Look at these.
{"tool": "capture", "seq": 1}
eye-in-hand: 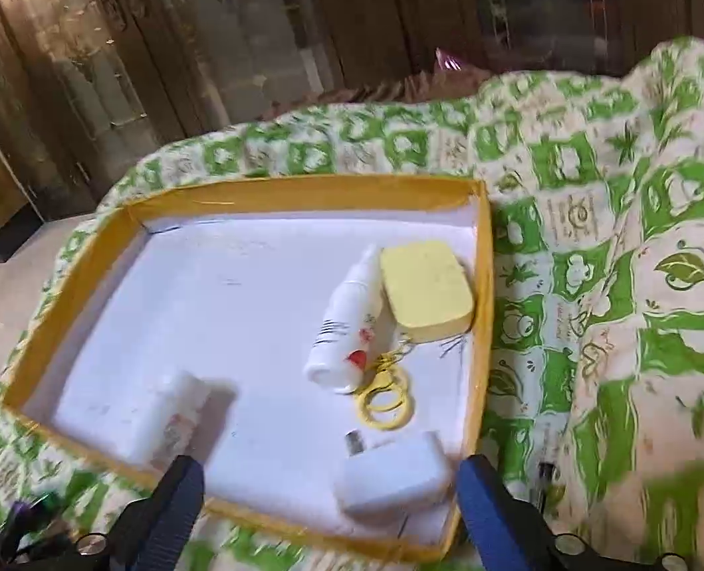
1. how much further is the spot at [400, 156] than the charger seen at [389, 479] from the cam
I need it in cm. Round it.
Depth-wise, the spot at [400, 156] exceeds the charger seen at [389, 479] by 17 centimetres.
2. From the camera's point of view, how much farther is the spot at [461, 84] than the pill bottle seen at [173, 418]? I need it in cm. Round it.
The depth gap between the pill bottle seen at [173, 418] and the farther spot at [461, 84] is 32 centimetres.
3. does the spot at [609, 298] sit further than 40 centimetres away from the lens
No
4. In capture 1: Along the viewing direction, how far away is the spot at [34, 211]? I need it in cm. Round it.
The distance between the lens and the spot at [34, 211] is 210 centimetres.
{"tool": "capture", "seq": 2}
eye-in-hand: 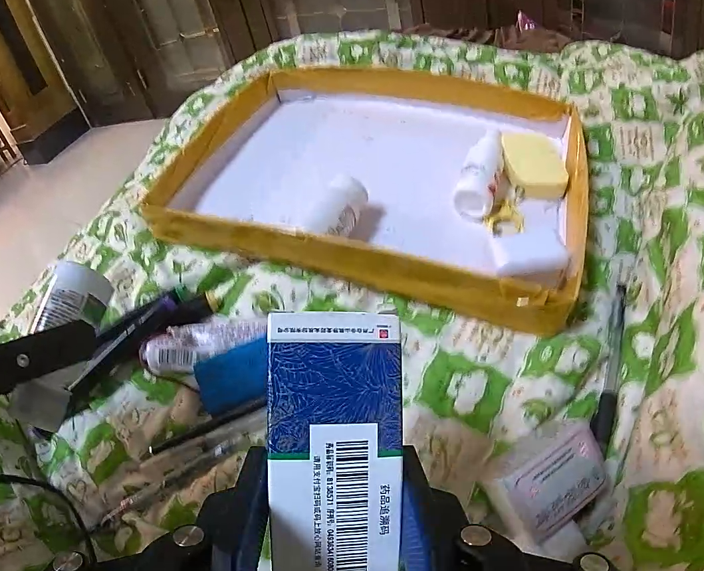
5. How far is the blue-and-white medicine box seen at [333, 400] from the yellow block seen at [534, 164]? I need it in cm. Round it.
The Euclidean distance from the blue-and-white medicine box seen at [333, 400] to the yellow block seen at [534, 164] measures 27 centimetres.
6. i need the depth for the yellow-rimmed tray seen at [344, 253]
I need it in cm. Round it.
From the viewpoint of this photo, the yellow-rimmed tray seen at [344, 253] is 24 centimetres away.
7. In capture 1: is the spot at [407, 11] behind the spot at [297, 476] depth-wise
Yes
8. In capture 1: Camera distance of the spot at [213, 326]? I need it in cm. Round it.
Measured from the camera, the spot at [213, 326] is 27 centimetres away.
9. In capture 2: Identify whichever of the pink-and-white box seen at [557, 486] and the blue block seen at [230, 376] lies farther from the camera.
Looking at the pink-and-white box seen at [557, 486] and the blue block seen at [230, 376], the one further back is the blue block.
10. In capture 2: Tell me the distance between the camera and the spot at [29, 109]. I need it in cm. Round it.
The spot at [29, 109] sits 184 centimetres from the camera.
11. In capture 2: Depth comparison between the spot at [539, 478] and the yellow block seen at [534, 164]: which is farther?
For the spot at [539, 478] versus the yellow block seen at [534, 164], the deeper object is the yellow block seen at [534, 164].
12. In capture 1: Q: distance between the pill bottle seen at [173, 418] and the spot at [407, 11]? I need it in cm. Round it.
Measured point to point, the pill bottle seen at [173, 418] and the spot at [407, 11] are 103 centimetres apart.
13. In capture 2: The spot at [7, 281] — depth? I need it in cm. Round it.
The spot at [7, 281] appears at a camera distance of 130 centimetres.
